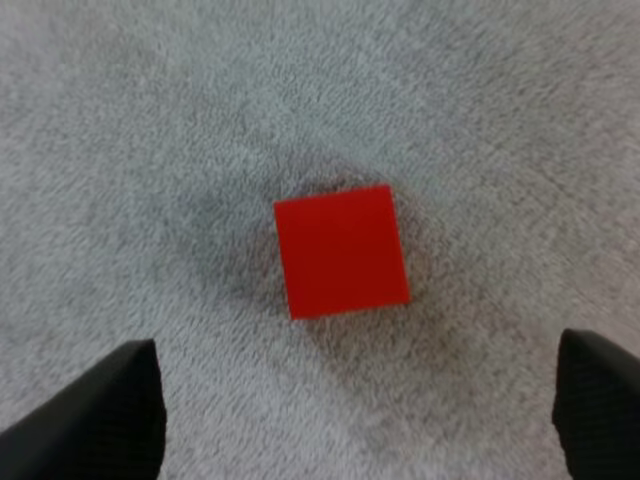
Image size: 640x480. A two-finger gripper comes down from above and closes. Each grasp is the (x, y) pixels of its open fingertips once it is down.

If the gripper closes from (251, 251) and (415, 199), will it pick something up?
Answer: Yes

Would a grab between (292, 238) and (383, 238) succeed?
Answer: No

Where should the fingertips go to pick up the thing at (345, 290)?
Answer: [[259, 272], [423, 245]]

